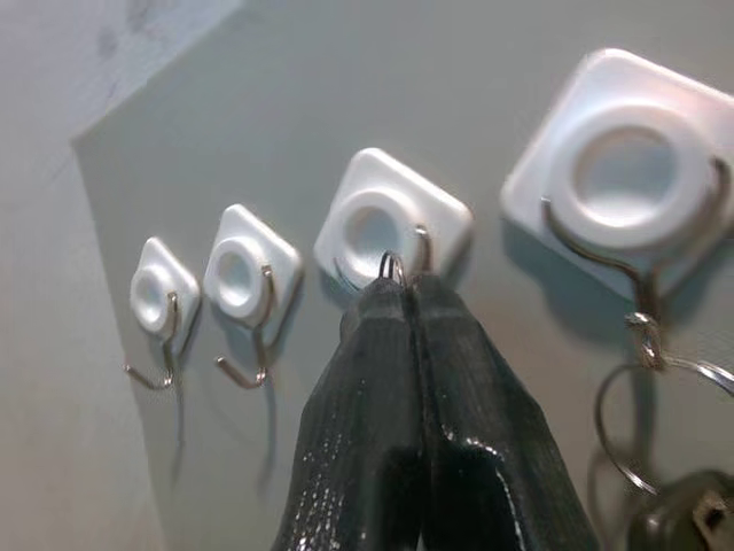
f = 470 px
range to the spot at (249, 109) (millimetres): 163
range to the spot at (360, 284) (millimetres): 133
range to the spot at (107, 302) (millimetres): 248
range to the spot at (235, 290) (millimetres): 171
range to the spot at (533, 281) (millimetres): 110
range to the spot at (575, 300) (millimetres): 105
